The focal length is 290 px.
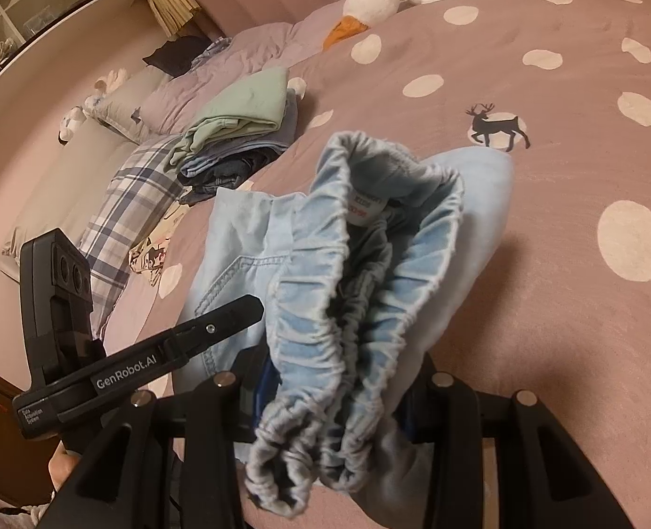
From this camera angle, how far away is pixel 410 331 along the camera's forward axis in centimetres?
8.5

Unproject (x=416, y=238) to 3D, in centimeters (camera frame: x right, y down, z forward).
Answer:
(2.8, -0.8, 8.5)

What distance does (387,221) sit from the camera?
0.09 m

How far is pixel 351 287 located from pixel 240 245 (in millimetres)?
134

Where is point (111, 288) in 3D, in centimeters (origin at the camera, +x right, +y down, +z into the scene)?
(-52.9, 6.7, 56.8)

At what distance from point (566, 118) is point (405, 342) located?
29.4 centimetres

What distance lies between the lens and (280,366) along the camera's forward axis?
7.8 centimetres

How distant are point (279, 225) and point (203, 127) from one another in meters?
0.31

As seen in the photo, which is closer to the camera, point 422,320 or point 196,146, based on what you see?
point 422,320

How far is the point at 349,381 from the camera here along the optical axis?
7.5 centimetres

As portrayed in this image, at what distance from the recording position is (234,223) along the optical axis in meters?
0.20

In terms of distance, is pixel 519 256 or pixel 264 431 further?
pixel 519 256

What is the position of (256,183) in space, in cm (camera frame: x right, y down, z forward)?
(-10.7, -12.4, 42.9)

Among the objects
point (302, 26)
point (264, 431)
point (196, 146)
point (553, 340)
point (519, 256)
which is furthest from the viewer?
point (302, 26)

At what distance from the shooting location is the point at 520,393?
0.215 ft

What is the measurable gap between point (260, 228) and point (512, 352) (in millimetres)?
185

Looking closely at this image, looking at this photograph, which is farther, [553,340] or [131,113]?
[131,113]

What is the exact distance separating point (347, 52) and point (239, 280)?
1.588 feet

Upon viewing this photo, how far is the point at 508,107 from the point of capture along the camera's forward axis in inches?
9.27

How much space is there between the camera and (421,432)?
0.213 ft

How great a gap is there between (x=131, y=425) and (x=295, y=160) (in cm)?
40.6

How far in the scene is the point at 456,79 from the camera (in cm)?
31.1

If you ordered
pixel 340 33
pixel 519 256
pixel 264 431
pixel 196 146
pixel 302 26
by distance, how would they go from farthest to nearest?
pixel 302 26 > pixel 340 33 > pixel 196 146 > pixel 519 256 > pixel 264 431
